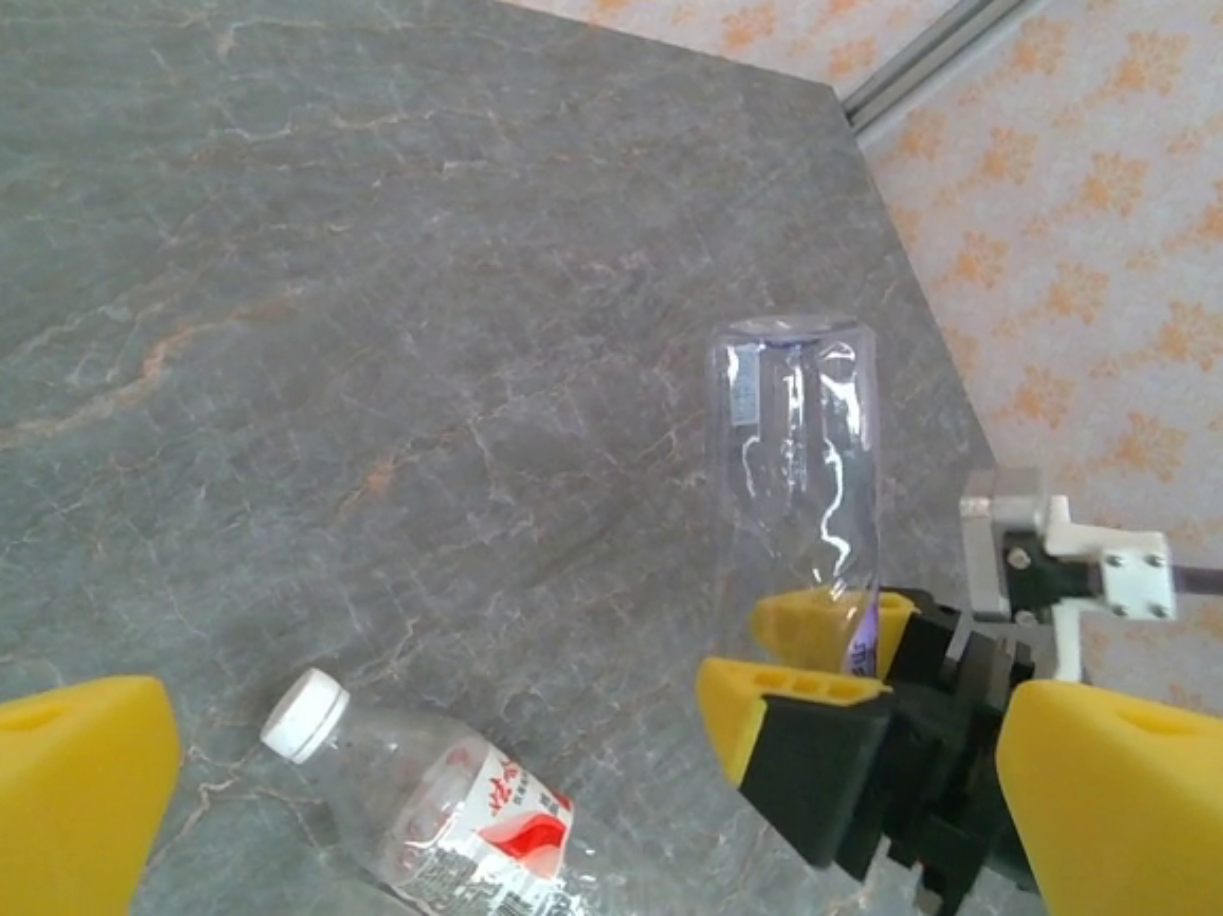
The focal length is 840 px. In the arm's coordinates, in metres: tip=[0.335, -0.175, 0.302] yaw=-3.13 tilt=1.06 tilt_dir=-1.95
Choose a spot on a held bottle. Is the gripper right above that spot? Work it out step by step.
Held bottle: pixel (796, 441)
Where the gripper would land: (154, 806)
Error right in the picture: about 0.141 m
Error up in the picture: about 0.106 m
Picture right, in the arm's axes = (cos(yaw), sin(yaw)) = (cos(-3.13), sin(-3.13)) = (-1.000, -0.012)
Picture up, in the arm's axes = (-sin(yaw), cos(yaw)) = (0.012, -1.000)
Move = error right * picture right + error up * picture up = 0.141 * (-1.000, -0.012) + 0.106 * (0.012, -1.000) = (-0.140, -0.108) m
New position = tip + move = (0.335, -0.175) + (-0.140, -0.108) = (0.195, -0.283) m
Distance to move = sqrt((-0.140)^2 + (-0.108)^2) = 0.177 m
Lined up (within 0.02 m)? 0.177 >= 0.02, so no
